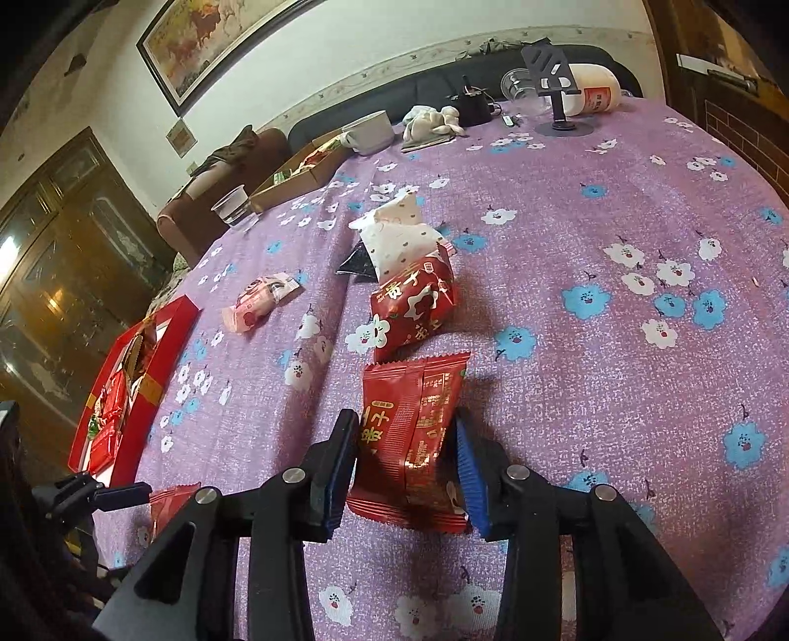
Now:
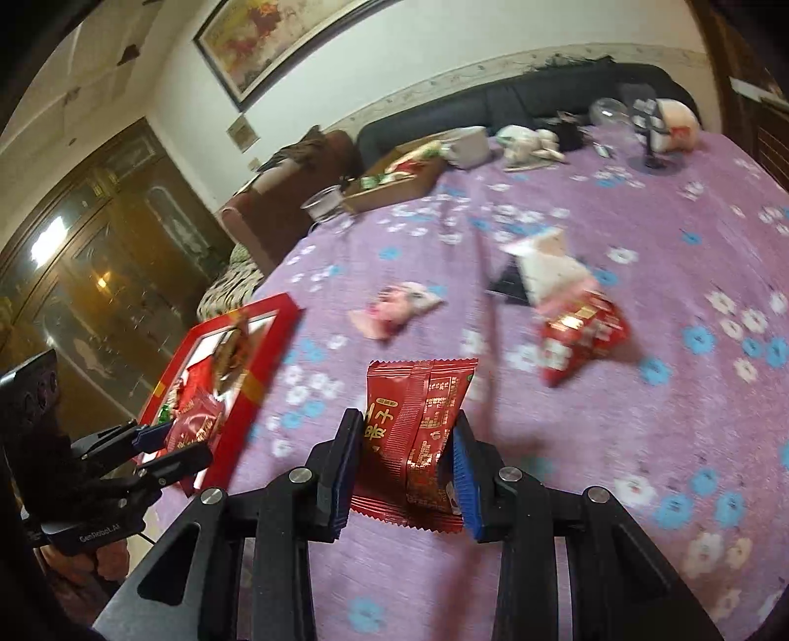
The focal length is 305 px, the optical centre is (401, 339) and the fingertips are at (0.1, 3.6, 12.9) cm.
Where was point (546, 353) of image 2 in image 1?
[375, 331]
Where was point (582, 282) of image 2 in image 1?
[428, 248]
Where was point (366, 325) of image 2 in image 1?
[232, 319]
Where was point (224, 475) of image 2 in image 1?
[129, 474]
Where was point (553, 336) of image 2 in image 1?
[377, 311]
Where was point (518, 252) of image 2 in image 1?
[359, 225]
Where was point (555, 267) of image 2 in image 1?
[400, 236]
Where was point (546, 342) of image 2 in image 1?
[374, 319]
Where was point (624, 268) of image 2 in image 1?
[498, 230]
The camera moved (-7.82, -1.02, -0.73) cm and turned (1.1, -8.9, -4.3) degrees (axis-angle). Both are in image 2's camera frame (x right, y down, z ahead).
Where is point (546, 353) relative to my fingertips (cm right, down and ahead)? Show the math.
Same point in image 1: (375, 331)
Lens distortion: too large to triangulate
Depth ≈ 17.5 cm
Right of the camera ≈ 9.0 cm
Down from the camera ≈ 0.9 cm
From the fingertips = (right, down, depth) - fingertips = (9.0, 0.9, 17.5) - (0.1, 3.6, 12.9) = (8.9, -2.7, 4.6) cm
Would closing now pinch that exact spot? no
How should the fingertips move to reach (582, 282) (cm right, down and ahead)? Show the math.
Same point in image 1: (428, 248)
Lens distortion: too large to triangulate
Depth ≈ 19.3 cm
Right of the camera ≈ 13.3 cm
Down from the camera ≈ -4.2 cm
From the fingertips = (right, down, depth) - fingertips = (13.3, -4.2, 19.3) - (0.1, 3.6, 12.9) = (13.2, -7.8, 6.4) cm
Would closing now pinch that exact spot? no
